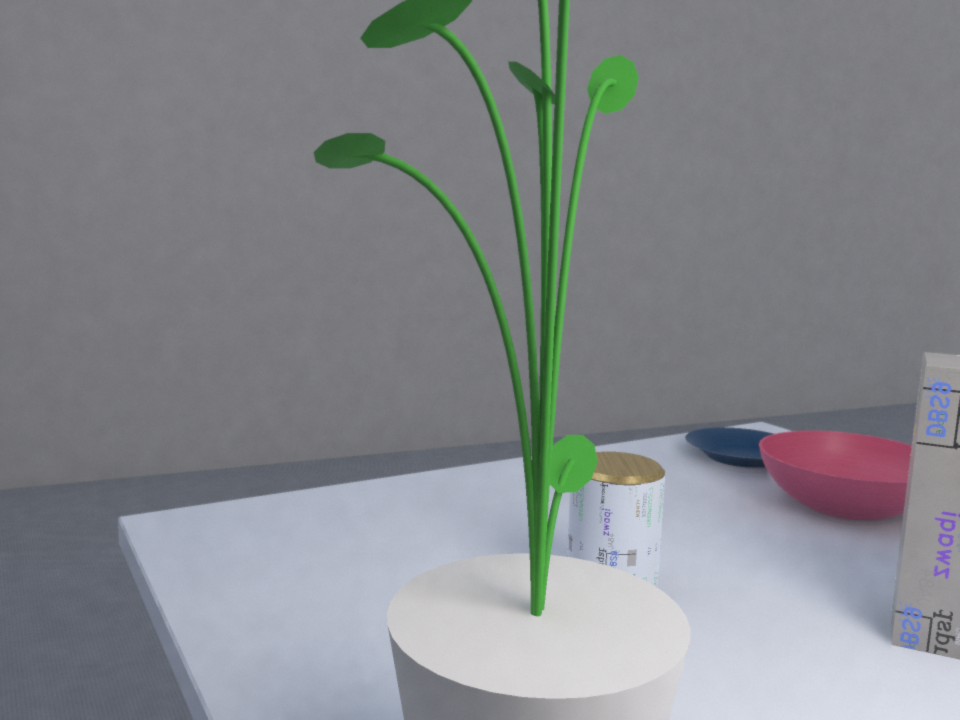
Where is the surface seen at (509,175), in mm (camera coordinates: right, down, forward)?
(12, -77, 363)

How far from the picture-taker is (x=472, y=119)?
372.7cm

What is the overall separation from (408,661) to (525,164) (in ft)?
11.94

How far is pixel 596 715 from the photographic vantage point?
345 millimetres

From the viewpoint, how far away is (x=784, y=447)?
3.280 ft

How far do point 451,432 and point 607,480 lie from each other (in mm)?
3310

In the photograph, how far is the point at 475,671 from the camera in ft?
1.17

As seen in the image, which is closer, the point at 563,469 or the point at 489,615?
the point at 489,615

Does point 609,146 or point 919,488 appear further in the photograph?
point 609,146

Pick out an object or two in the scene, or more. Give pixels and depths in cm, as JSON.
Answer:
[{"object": "bowl", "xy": [841, 462], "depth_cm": 100.2}]

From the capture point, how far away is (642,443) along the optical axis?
115.6 cm

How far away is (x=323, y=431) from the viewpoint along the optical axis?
3.71 metres

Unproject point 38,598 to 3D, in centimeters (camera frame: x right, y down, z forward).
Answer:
(-121.8, 65.8, 241.1)

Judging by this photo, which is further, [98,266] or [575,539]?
[98,266]

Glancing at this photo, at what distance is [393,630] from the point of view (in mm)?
388

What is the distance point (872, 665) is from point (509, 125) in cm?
341.9

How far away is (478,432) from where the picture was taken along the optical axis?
157.88 inches

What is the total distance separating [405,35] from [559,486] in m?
0.22
